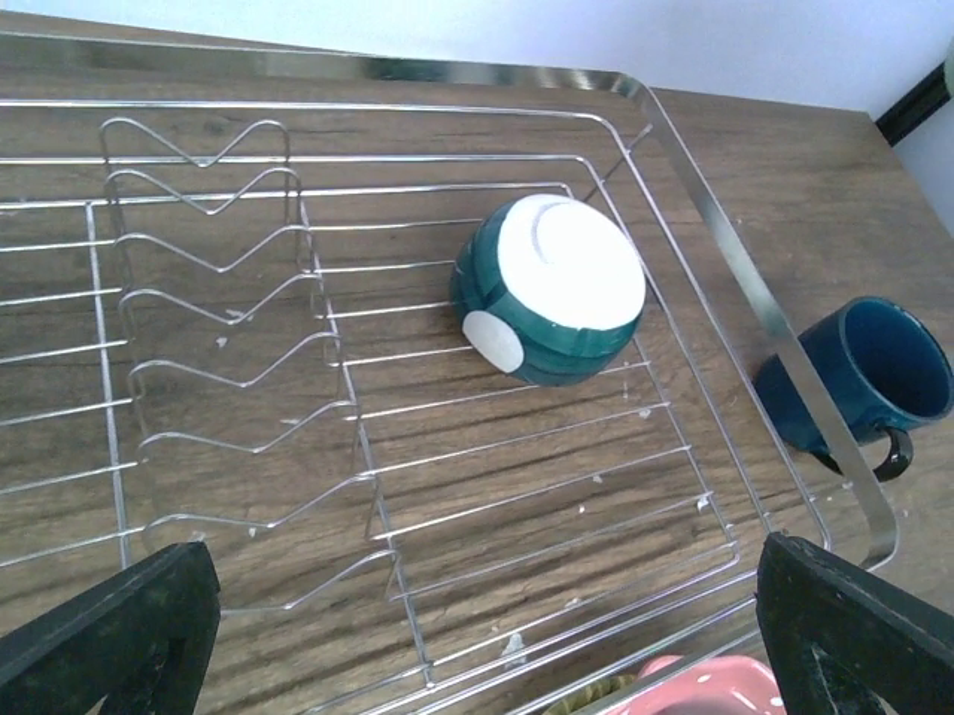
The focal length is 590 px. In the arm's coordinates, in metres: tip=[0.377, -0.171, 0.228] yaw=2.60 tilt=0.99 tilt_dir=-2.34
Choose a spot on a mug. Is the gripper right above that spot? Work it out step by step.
Mug: pixel (865, 382)
Going straight down, the gripper lands at: (339, 653)
Error right in the image ≈ 0.285 m
Error up in the image ≈ 0.143 m
Image right, in the arm's axes = (cos(yaw), sin(yaw)) = (cos(2.60), sin(2.60)) = (-0.857, 0.516)
Image up, in the arm's axes = (-sin(yaw), cos(yaw)) = (-0.516, -0.857)
Move = error right × image right + error up × image up = 0.285 × (-0.857, 0.516) + 0.143 × (-0.516, -0.857) = (-0.318, 0.025) m
Target = tip + move = (0.377, -0.171) + (-0.318, 0.025) = (0.059, -0.146) m
Length of the move = √((-0.318)² + 0.025²) = 0.319 m
Lined up (within 0.02 m)? 0.319 ≥ 0.02, so no
